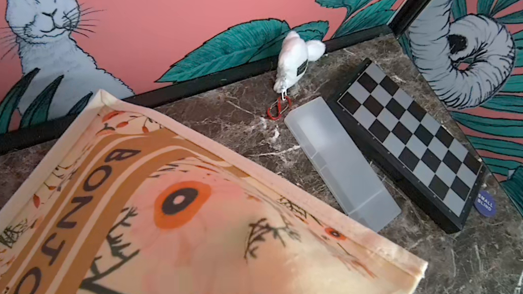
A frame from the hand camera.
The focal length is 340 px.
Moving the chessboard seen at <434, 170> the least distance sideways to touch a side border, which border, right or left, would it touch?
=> right
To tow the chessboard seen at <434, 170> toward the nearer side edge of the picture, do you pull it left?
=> no
